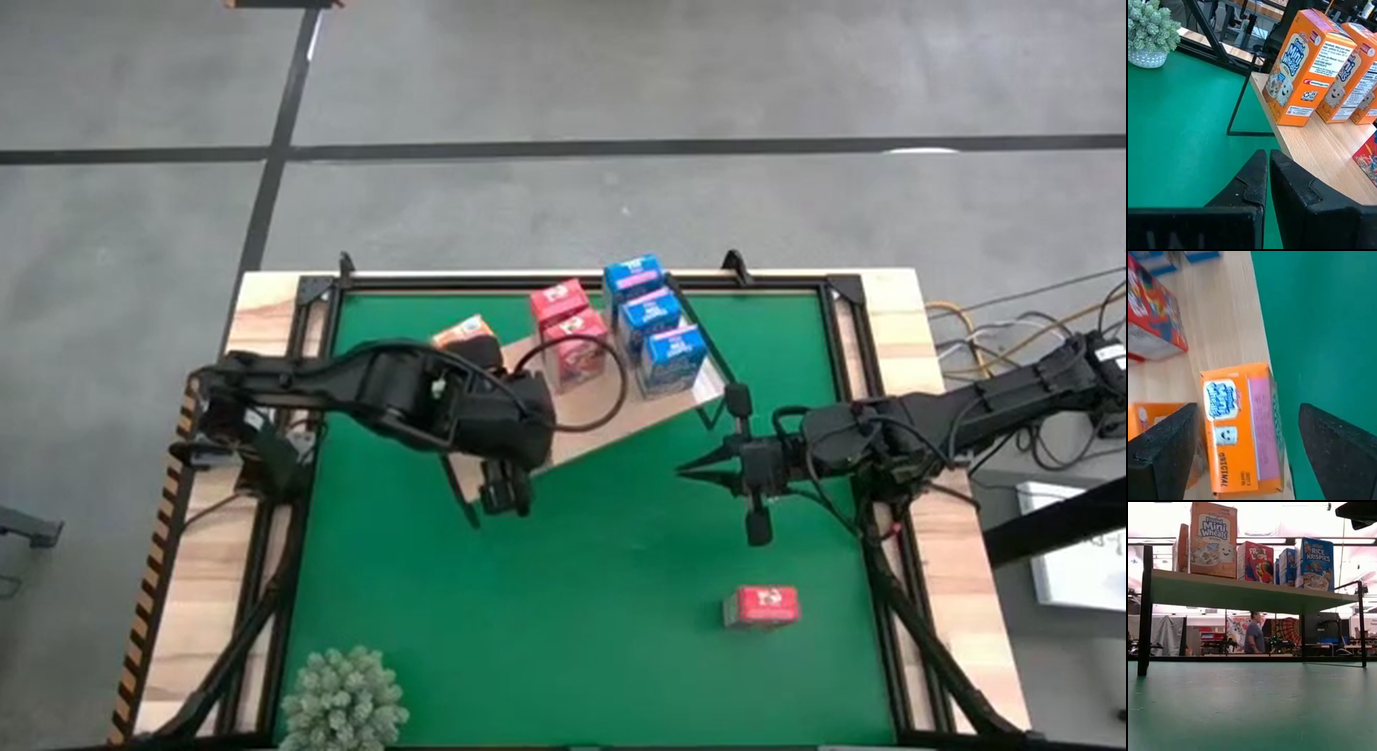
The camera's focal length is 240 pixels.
Estimate how far from the lens the orange box at (1240,424) is. Answer in cm.
Answer: 13.3
how much to nudge the hand left or right for the orange box at (1240,424)
Answer in cm. Count right as positive.
Answer: -0.3
If I want the jaws centered on the orange box at (1240,424) vertically in the wrist view, how far up or down do I go (cm)? Use signs: + is up.
Answer: -1.7
